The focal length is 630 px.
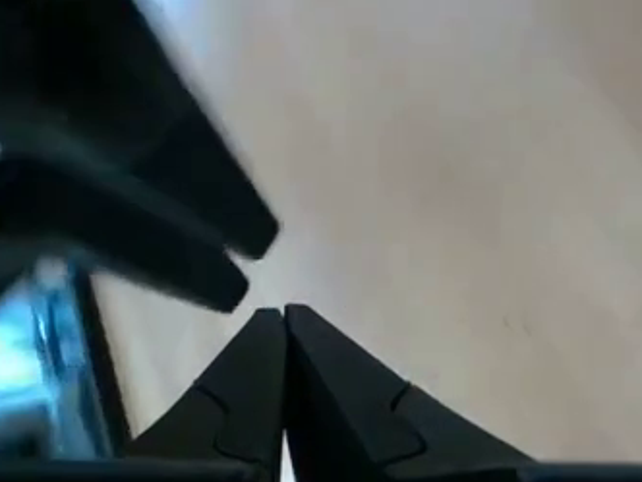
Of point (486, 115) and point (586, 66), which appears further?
point (486, 115)

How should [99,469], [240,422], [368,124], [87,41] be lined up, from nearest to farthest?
[99,469] < [240,422] < [87,41] < [368,124]

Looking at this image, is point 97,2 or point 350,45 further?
point 350,45

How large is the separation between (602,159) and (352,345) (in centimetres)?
10.2

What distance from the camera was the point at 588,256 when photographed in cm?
16.7

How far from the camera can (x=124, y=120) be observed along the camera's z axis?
12.9 centimetres

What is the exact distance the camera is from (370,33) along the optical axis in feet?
0.723

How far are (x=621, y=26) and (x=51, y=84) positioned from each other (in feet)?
0.423

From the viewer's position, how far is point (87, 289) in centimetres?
58.6

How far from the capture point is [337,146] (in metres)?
0.243

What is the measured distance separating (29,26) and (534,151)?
13.0cm

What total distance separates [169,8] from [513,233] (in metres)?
0.256

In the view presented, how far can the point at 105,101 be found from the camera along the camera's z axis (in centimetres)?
12.8

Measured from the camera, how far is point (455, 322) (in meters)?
0.206

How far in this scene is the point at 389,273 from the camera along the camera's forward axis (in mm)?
228

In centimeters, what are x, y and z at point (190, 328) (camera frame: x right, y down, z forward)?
(-8.3, 5.5, 39.0)

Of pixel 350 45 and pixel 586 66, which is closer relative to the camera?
pixel 586 66

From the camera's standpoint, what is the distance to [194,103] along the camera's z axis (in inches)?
5.43

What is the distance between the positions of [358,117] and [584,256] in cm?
9.5

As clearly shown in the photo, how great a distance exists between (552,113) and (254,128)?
15.3 centimetres

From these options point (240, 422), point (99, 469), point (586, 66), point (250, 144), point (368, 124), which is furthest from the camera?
point (250, 144)

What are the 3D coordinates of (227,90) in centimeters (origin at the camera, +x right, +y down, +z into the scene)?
(-4.7, -7.5, 30.8)

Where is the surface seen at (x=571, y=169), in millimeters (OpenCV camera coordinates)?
(62, -18, 167)
